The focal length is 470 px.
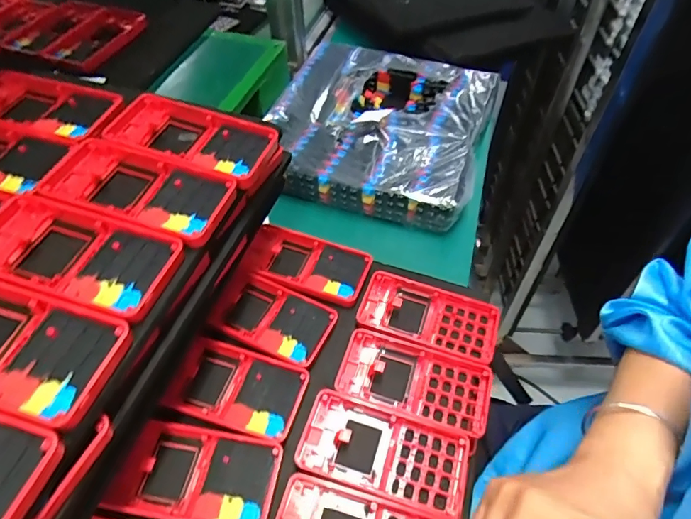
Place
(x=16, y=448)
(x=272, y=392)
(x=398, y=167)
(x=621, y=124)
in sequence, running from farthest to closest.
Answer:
1. (x=621, y=124)
2. (x=398, y=167)
3. (x=272, y=392)
4. (x=16, y=448)

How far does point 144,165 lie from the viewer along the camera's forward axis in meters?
0.36

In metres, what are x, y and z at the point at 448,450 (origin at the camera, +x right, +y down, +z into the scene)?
(0.081, 0.149, 0.363)

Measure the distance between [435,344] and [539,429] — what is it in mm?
216

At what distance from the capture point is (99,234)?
31.4 cm

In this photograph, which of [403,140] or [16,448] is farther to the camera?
[403,140]

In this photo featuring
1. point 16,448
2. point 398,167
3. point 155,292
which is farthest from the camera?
point 398,167

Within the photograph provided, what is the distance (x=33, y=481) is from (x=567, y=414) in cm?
49.2

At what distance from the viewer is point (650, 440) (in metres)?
0.31

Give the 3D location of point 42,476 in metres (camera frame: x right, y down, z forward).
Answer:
(-0.142, 0.102, 0.223)

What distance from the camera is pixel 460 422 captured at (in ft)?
1.22

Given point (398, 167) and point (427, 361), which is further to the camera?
point (398, 167)

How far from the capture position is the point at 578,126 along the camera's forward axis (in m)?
0.78

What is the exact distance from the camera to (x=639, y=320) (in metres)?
0.41

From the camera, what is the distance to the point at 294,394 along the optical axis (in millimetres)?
378

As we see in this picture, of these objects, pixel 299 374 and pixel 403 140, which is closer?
pixel 299 374

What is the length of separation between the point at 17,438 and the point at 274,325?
0.21 metres

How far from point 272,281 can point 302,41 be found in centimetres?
45.5

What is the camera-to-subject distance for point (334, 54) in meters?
0.73

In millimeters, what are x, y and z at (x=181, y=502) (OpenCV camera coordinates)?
(-116, 172, 334)

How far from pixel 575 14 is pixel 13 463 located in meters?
0.98

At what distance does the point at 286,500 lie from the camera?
1.080 feet

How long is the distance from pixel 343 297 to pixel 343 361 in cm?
6.2
